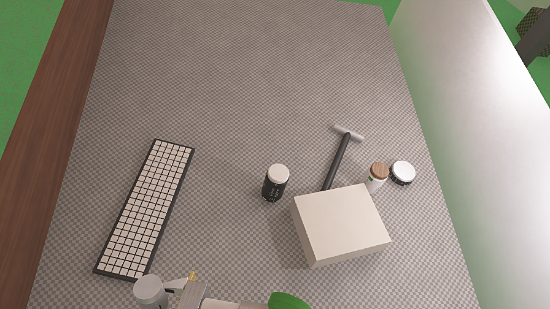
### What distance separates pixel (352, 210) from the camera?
Estimated at 3.7ft.

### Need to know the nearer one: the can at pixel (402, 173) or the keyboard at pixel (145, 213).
The keyboard.

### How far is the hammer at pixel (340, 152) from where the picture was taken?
About 4.3ft.

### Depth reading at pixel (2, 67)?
I'd estimate 7.4ft.

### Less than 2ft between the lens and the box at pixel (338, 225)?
No.

